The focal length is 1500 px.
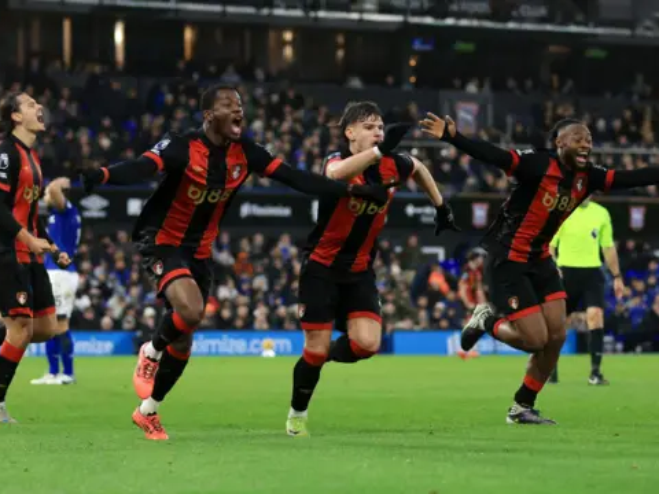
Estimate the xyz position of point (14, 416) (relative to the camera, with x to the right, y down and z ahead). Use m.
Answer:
(-2.88, 1.55, 13.71)

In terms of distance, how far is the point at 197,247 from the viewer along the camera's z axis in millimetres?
10939

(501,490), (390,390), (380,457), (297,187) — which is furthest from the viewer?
(390,390)

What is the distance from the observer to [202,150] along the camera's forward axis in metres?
10.7

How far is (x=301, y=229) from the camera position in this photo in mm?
41402

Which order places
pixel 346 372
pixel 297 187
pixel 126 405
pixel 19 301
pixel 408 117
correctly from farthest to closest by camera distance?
pixel 408 117 → pixel 346 372 → pixel 126 405 → pixel 19 301 → pixel 297 187

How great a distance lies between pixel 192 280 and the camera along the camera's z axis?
10.7 meters

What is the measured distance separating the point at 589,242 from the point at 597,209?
0.45 metres

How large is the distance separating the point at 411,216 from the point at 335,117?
8.42 metres

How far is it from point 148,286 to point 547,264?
2406 centimetres

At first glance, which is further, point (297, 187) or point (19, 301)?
point (19, 301)

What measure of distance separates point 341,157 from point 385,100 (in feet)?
133

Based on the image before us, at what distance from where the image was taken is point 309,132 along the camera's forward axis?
44.2m

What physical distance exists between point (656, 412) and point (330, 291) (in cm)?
426

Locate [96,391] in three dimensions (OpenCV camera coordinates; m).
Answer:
(-2.72, 1.69, 17.53)

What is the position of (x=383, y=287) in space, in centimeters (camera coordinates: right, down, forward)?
(135, 101, 3739)

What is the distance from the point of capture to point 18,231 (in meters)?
11.9

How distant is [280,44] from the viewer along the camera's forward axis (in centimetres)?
5443

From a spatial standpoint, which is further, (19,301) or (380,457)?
(19,301)

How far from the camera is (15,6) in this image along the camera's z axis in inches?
1860

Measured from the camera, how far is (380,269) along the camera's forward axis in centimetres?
3826

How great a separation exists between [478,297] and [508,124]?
2088 centimetres

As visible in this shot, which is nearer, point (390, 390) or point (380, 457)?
point (380, 457)
